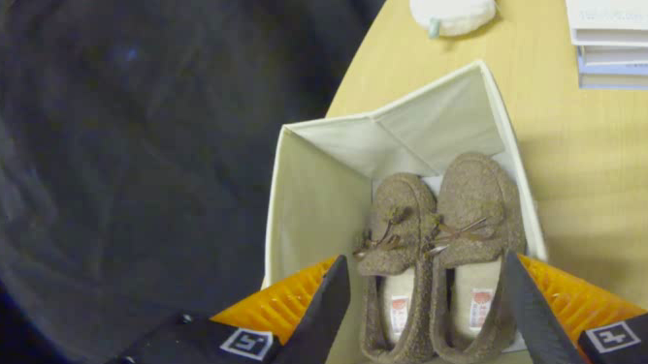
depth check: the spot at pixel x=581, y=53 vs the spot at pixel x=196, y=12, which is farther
The spot at pixel x=196, y=12, by depth.

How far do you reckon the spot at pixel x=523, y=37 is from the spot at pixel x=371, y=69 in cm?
They're about 27.2 cm apart.

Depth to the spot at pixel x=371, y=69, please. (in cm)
Its depth is about 53.1 cm.

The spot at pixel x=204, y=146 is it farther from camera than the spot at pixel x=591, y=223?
yes

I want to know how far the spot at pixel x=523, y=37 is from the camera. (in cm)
34.9 cm from the camera.

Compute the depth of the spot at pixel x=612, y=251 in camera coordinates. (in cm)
20.7 cm from the camera.

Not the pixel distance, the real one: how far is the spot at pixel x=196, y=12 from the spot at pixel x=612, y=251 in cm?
Roughly 68.3 cm in a straight line.

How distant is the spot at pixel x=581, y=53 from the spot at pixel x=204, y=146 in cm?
Looks like 57.5 cm.

